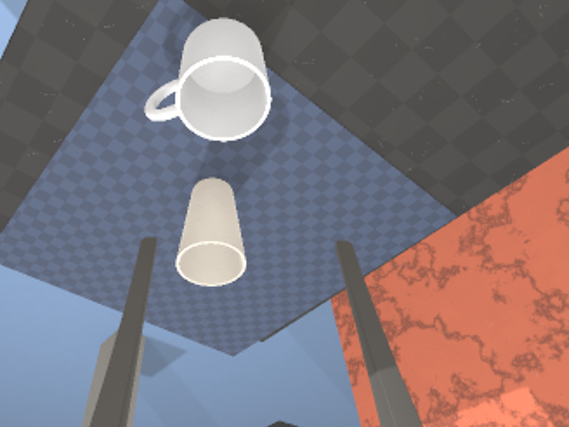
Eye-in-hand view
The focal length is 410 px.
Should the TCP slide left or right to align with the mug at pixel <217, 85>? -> Left
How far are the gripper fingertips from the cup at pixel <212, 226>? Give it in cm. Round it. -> 25 centimetres
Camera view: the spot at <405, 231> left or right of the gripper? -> Right
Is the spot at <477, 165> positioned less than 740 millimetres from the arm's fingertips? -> Yes
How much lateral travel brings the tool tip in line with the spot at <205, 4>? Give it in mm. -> Left 26 millimetres
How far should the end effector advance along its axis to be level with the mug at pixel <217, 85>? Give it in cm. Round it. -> 26 centimetres
